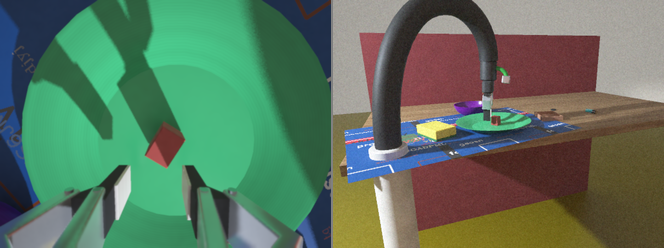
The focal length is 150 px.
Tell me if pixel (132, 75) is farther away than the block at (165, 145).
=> Yes
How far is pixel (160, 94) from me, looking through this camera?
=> 13.8 cm
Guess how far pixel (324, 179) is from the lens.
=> 12.9 cm
